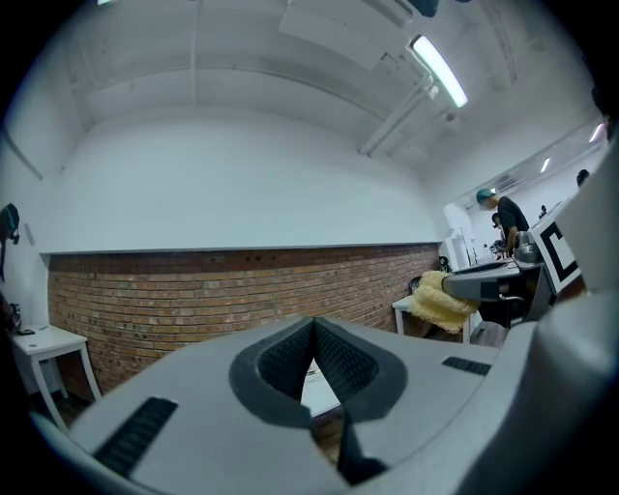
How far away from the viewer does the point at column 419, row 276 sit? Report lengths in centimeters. It's about 175.4 cm away.
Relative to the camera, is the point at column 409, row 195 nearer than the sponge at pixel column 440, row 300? Nope
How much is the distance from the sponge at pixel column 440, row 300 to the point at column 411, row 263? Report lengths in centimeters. I'd say 209.7 cm.
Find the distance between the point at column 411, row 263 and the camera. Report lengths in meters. Roughly 1.830 m from the viewpoint.
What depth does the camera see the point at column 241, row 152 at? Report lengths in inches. I'd estimate 41.5 in.
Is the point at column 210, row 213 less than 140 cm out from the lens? Yep
